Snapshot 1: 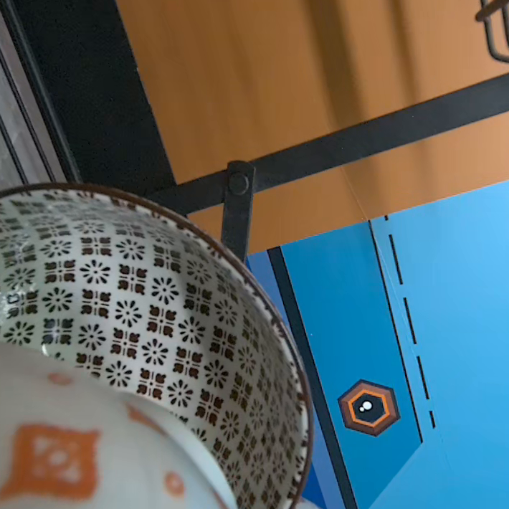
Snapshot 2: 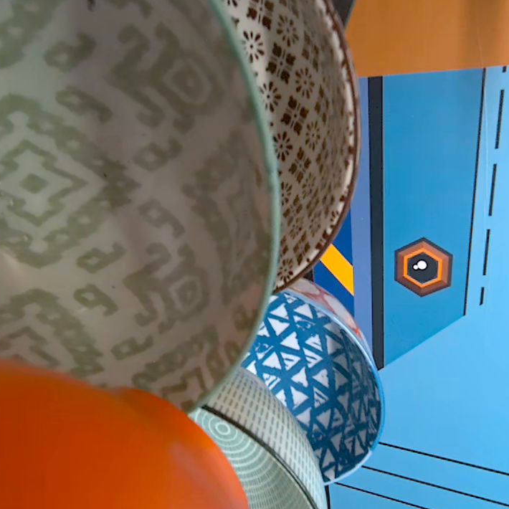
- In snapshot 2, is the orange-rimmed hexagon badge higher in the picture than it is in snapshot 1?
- Yes.
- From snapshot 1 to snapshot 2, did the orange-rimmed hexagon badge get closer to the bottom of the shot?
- No.
